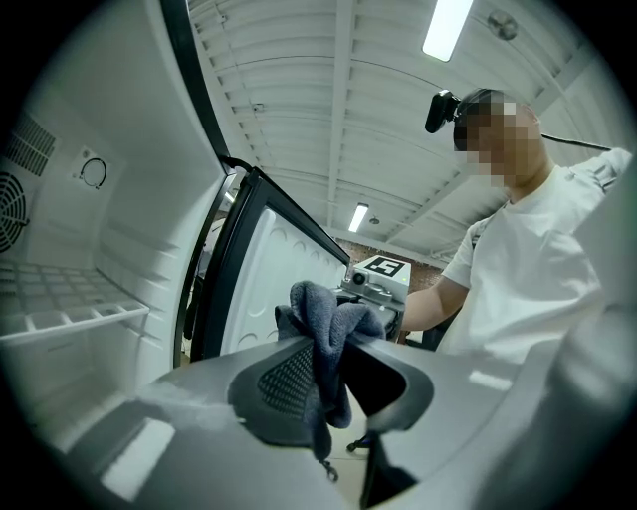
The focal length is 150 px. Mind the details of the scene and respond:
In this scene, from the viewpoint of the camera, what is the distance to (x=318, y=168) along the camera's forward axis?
2.30 m

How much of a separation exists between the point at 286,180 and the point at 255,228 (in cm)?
315.3

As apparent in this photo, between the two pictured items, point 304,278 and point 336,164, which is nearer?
point 304,278

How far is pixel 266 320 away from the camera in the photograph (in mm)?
246

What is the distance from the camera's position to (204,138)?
0.336 ft

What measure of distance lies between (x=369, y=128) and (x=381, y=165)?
59.7 centimetres

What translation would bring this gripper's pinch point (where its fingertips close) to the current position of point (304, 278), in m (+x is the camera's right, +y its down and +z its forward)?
(-0.052, -0.011, 0.215)

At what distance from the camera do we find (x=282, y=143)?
1915mm

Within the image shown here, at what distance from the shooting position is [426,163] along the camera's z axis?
5.127ft

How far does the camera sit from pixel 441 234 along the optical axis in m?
2.79

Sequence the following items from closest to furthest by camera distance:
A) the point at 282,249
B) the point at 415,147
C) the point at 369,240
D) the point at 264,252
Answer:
the point at 264,252
the point at 282,249
the point at 415,147
the point at 369,240

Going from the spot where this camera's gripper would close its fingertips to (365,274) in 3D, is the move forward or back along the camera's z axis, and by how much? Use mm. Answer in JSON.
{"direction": "forward", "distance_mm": 102}

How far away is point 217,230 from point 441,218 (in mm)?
3225

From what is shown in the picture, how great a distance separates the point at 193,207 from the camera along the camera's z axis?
0.14 m

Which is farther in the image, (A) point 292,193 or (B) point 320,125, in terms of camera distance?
(A) point 292,193

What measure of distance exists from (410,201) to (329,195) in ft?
4.98

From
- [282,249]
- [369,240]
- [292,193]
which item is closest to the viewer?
[282,249]

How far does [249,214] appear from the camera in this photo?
176mm

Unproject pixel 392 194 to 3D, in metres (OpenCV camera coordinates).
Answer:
(1.201, -1.138, 2.394)

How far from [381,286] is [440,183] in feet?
8.35

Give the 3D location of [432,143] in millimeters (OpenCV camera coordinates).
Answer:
(1257, -1346, 1264)

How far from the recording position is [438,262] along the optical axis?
139.19 inches

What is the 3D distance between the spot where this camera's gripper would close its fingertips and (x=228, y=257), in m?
0.14

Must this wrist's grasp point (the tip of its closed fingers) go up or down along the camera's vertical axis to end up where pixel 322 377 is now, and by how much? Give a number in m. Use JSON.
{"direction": "down", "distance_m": 0.033}

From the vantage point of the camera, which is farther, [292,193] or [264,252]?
[292,193]

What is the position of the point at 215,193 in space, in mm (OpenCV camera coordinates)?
(-141, -85, 160)

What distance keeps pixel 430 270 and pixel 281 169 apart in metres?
4.32
